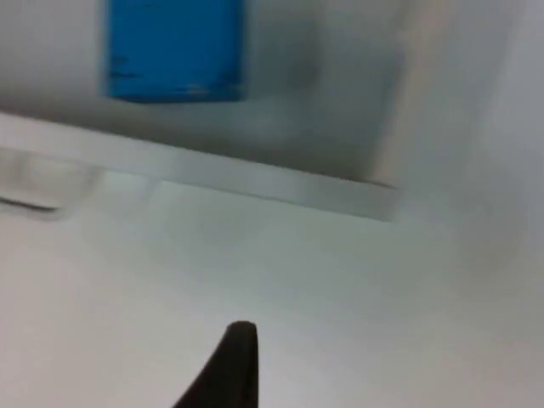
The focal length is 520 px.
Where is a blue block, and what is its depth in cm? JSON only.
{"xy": [174, 50], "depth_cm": 18.8}
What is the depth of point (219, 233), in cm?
25.4
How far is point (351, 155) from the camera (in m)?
0.256
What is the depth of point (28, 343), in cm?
25.0
